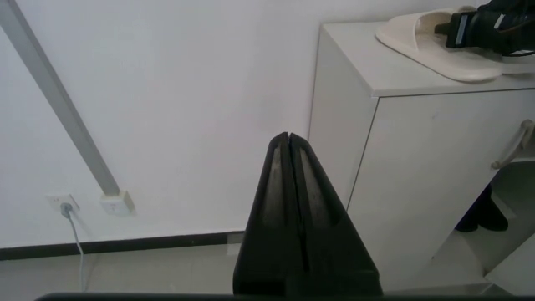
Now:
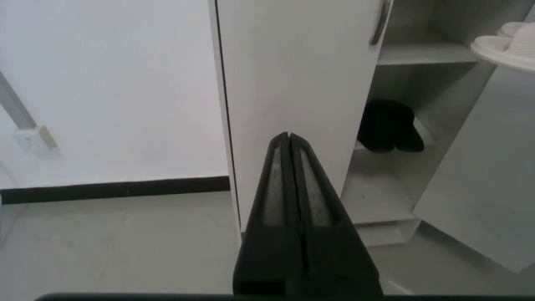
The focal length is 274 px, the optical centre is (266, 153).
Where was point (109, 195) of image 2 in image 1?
[177, 245]
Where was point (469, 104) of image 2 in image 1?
out of view
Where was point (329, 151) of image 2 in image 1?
[428, 242]
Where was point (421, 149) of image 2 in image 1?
[506, 227]
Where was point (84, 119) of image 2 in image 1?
[165, 185]
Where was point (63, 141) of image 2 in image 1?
[142, 203]
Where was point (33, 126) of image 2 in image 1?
[118, 192]
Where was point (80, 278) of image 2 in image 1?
out of view
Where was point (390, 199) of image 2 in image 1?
[459, 259]
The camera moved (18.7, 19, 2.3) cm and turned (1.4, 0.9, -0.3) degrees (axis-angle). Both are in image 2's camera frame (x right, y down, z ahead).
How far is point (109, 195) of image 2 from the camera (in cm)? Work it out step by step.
In image 1: (177, 245)
Lens distortion: small
Corrected for the turn = (177, 245) rotated by (-1.4, -0.9, 0.3) degrees = (171, 253)
Disparity in x = 171 - 109 = 62 px
Pixels from centre = 171 - 266 = -95 px
Depth = (focal length · move right - pixels from centre · move ahead) / disparity = (274 · 18.7 - (-95) · 2.3) / 62 = (5123.8 - (-218.5)) / 62 = 5342.3 / 62 = 86.2 cm
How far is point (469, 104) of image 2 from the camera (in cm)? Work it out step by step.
In image 1: out of view, so can't triangulate
Depth by eye ≈ 50.6 cm
